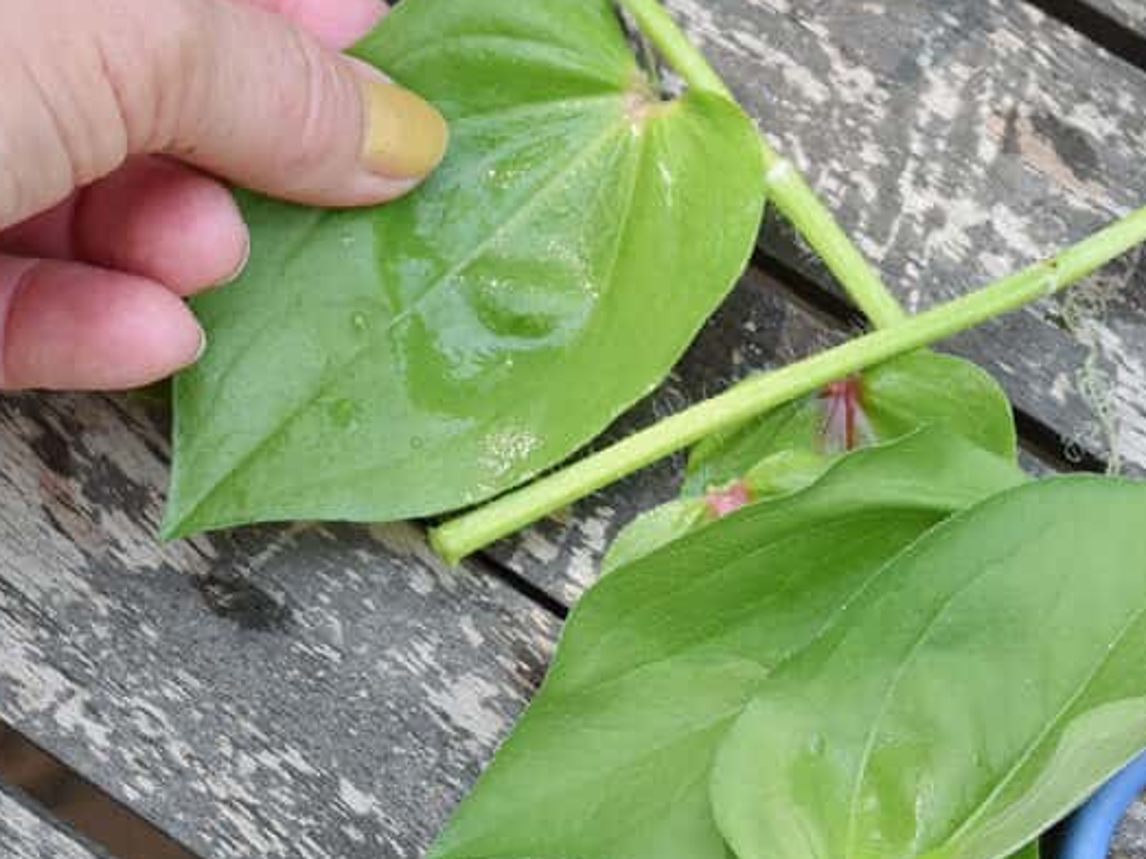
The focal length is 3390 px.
The true width of the large green leaf seen at (472, 268) is 6 centimeters.
The actual length of the large green leaf seen at (472, 268) is close to 8 centimeters.
The distance between the lens and the pair of green leaves seen at (881, 715) is 40 centimeters.
A string stretched from the green stem seen at (1024, 283) to the large green leaf seen at (472, 268) would measure 7 centimeters.
